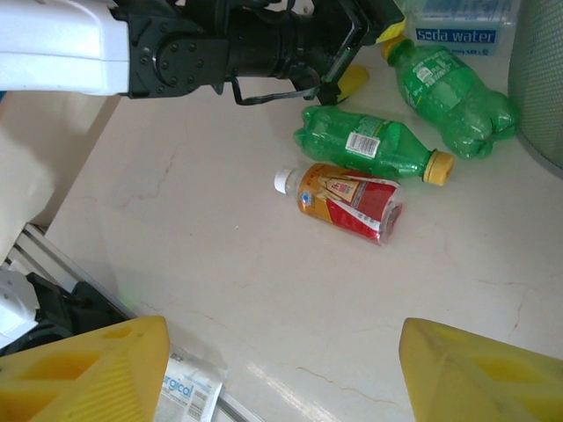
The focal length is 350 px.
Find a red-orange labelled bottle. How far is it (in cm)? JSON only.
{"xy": [352, 200], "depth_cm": 31.8}
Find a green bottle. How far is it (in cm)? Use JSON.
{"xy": [453, 92], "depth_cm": 31.6}
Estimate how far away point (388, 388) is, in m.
0.309
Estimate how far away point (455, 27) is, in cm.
34.0
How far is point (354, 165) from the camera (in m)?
0.349
